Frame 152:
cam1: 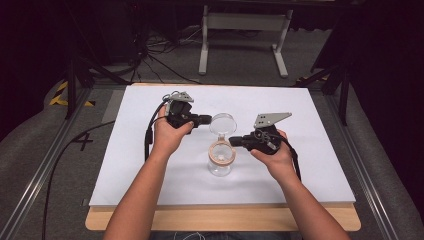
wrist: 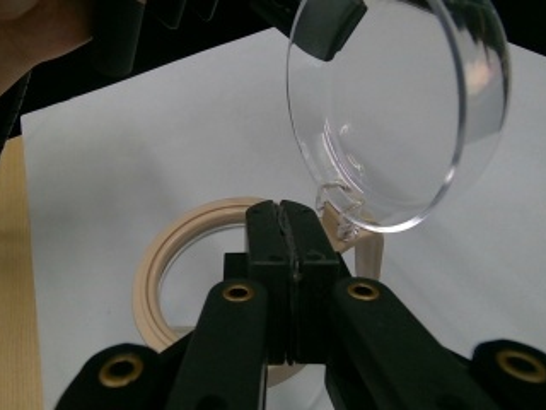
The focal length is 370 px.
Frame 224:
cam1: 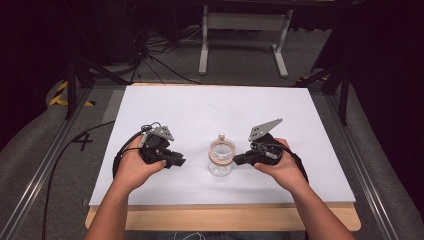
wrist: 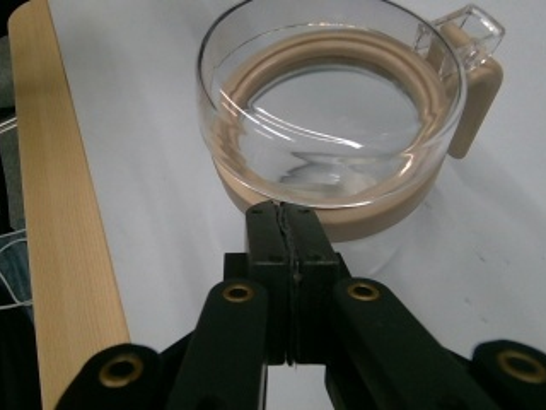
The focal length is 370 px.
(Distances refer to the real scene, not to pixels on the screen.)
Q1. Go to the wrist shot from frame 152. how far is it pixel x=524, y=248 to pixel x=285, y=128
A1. roughly 8.0 inches

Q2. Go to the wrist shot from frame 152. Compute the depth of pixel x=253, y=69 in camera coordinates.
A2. roughly 16.6 inches

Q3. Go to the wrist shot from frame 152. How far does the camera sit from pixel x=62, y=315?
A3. roughly 9.3 inches

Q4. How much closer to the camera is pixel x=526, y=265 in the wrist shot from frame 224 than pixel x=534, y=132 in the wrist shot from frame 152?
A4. 5.0 inches

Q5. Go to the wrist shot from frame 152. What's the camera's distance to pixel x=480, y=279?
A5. roughly 9.1 inches

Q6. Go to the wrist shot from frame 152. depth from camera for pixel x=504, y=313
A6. roughly 8.6 inches

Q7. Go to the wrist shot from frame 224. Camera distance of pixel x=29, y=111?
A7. roughly 11.4 inches

